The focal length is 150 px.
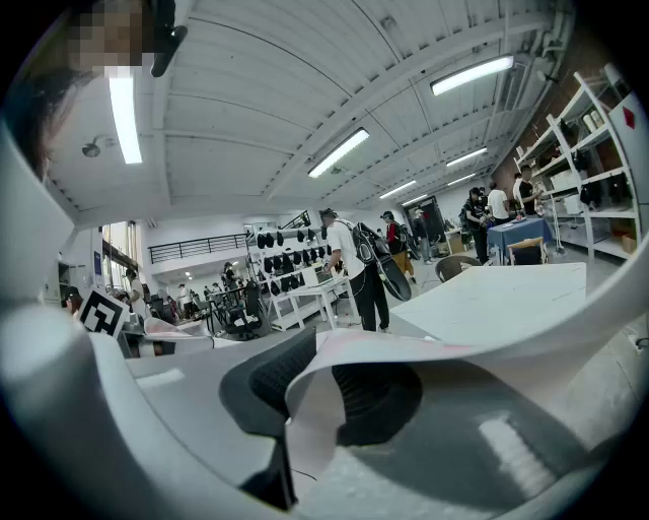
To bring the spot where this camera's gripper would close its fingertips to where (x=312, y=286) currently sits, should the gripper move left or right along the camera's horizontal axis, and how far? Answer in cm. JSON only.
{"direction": "left", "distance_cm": 16.4}

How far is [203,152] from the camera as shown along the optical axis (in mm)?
1465

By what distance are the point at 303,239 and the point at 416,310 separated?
102.32 inches

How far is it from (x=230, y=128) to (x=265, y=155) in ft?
2.323

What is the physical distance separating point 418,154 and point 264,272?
407.2 centimetres

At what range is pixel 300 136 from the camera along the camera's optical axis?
72.47 inches

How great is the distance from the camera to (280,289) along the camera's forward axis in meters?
2.423

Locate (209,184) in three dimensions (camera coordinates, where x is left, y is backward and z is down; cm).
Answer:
(196.0, -208.1, -117.5)

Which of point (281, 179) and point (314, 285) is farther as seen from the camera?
point (281, 179)

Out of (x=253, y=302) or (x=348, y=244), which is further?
(x=253, y=302)

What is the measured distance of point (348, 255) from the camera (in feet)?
4.664

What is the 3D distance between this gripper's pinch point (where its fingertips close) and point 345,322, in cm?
232.9

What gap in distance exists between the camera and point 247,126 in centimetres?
140.6

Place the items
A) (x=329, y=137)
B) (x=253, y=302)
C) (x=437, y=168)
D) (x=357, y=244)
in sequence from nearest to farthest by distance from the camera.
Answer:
(x=357, y=244)
(x=329, y=137)
(x=253, y=302)
(x=437, y=168)

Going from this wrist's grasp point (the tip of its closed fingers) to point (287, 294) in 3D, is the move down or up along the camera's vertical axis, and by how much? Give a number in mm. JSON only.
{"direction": "down", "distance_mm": 550}

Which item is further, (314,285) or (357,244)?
(314,285)

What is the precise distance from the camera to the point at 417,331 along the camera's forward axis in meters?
0.466

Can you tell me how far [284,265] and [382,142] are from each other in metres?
2.875

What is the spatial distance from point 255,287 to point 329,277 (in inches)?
52.91

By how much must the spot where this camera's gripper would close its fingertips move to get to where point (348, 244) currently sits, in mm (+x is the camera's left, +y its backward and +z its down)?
(-220, -1319, -146)

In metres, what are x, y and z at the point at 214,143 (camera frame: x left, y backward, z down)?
(1.408, -1.427, -1.396)

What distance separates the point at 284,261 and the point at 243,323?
1201 mm

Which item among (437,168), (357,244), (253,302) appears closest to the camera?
(357,244)

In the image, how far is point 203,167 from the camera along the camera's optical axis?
168.9 centimetres

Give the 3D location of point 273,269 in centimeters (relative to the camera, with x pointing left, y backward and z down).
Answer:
(87.3, -246.0, 25.9)

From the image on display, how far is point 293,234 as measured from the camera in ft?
9.475

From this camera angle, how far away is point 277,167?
2350 mm
